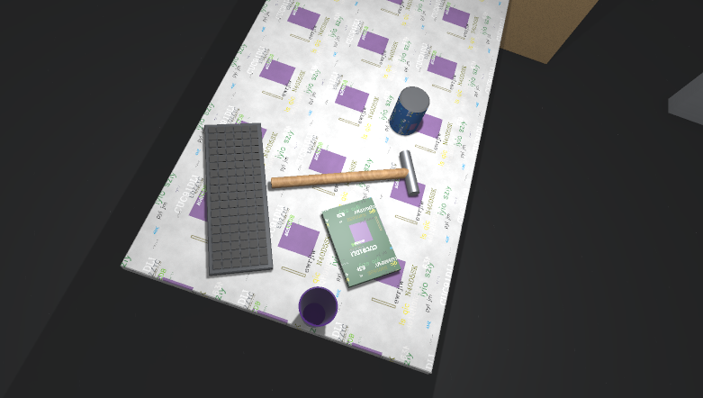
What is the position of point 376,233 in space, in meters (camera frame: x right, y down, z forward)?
(0.056, 0.077, 1.037)

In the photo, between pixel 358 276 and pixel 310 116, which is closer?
pixel 358 276

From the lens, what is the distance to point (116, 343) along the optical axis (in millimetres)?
1435

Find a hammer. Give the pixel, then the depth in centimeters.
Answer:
(356, 176), 107.7 centimeters

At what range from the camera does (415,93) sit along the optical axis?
1.095m

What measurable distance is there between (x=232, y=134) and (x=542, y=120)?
151.7 centimetres

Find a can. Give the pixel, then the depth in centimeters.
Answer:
(409,110), 107.6 centimeters

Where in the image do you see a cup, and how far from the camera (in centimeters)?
(318,306), 96.3 centimeters

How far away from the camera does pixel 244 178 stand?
3.413 feet

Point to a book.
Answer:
(360, 241)

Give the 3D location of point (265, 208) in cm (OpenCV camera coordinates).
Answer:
(-18.8, 2.1, 102.0)

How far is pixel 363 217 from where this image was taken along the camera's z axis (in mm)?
1048

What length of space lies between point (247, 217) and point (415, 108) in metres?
0.454

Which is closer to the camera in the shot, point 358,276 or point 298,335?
point 358,276

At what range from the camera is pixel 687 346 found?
5.733 feet

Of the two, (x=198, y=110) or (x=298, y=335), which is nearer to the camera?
(x=298, y=335)

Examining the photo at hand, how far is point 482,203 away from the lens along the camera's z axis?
185.1 centimetres

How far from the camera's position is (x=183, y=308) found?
1.508 m

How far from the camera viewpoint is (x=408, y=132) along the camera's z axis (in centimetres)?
115.9

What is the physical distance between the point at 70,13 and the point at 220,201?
1460 mm

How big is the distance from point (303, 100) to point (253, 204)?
0.317m
